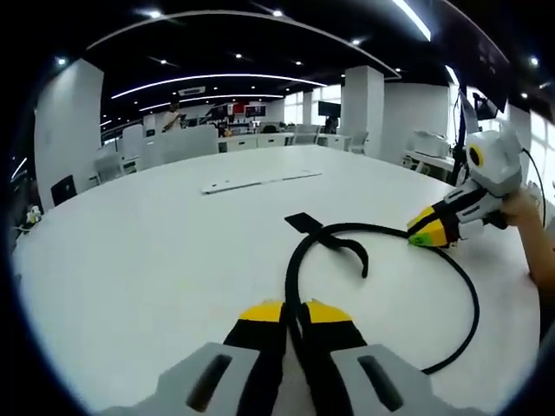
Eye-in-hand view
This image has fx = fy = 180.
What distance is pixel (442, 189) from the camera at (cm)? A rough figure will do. 41 centimetres
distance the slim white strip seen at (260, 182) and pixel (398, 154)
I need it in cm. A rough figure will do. 497 centimetres
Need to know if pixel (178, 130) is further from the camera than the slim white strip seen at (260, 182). yes
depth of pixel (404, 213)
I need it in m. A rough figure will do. 0.27 metres
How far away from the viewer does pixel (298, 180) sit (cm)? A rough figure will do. 41 centimetres
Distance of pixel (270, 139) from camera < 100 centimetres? no
